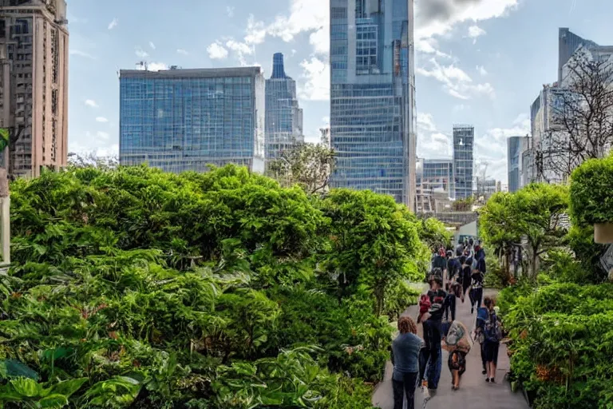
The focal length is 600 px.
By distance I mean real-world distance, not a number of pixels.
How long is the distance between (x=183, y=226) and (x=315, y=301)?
2049 millimetres

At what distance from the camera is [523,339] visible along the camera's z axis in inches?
273

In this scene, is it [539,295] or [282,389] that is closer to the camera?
[282,389]

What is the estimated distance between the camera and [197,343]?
17.2ft

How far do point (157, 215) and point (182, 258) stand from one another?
2.94ft

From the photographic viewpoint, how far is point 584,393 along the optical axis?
19.2 feet

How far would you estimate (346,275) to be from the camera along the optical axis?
9469 millimetres

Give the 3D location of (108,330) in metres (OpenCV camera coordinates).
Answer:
(-1.38, 0.87, 4.18)

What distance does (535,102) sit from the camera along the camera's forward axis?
60188mm

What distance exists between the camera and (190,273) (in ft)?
16.8

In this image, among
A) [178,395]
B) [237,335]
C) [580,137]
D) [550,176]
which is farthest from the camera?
[550,176]

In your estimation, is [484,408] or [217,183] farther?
[217,183]

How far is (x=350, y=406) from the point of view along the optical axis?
6281mm

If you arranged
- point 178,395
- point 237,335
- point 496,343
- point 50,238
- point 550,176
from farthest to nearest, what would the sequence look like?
point 550,176 > point 496,343 > point 50,238 > point 237,335 > point 178,395

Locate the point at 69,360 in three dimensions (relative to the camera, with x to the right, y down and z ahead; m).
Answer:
(-1.50, 0.98, 3.80)

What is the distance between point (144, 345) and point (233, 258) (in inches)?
109

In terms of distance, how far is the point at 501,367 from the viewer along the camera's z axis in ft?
28.6

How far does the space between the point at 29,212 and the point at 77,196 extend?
77 centimetres

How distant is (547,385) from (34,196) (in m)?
6.45

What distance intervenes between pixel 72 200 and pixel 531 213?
30.9 feet

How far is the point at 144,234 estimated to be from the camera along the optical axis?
7832 millimetres

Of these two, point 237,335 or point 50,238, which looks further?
point 50,238

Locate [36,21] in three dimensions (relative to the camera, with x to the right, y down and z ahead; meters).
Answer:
(-5.95, -4.02, 13.27)
